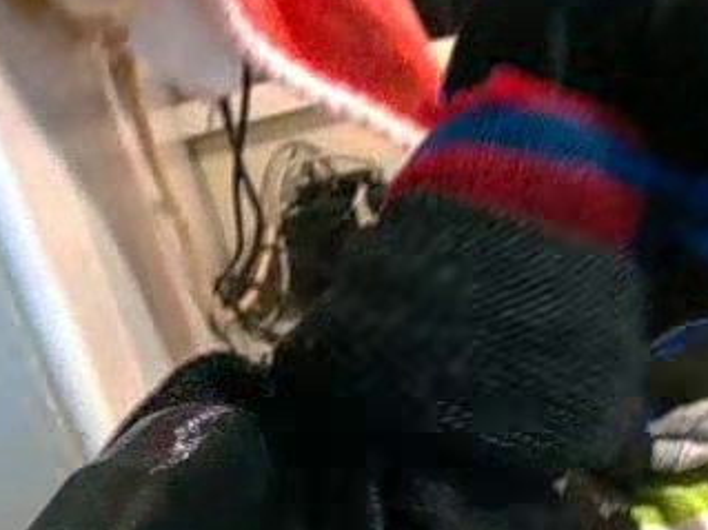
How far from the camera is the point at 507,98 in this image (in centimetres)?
9.3

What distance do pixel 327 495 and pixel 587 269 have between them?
0.036 meters

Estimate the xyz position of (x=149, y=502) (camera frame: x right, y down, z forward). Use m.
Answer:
(-0.016, 0.019, 0.074)

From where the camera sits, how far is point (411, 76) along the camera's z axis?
36.3 centimetres

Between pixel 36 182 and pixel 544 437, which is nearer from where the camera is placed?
pixel 544 437

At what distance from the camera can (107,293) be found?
0.369 m

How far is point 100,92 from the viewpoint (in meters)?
0.478

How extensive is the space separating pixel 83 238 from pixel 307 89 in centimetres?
10.2

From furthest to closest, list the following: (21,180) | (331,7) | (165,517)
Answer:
(331,7) > (21,180) > (165,517)

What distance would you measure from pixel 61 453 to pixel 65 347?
3.2 cm

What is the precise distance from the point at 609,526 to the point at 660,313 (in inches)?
9.82

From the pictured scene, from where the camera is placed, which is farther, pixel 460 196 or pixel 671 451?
pixel 671 451

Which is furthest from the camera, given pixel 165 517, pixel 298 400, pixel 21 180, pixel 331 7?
pixel 331 7

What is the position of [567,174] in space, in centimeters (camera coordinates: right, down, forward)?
(2.1, -0.9, 8.8)

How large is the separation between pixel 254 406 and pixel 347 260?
1.9 centimetres

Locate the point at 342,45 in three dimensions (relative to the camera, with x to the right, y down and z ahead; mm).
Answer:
(-3, -84, 360)

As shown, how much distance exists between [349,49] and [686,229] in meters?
0.285

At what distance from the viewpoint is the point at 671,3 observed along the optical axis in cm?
8.6

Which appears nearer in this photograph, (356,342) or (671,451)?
(356,342)

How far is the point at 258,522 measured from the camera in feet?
0.308

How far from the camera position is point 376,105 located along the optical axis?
0.364m

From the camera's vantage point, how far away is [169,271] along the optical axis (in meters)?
0.575

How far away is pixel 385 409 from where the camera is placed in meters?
0.089
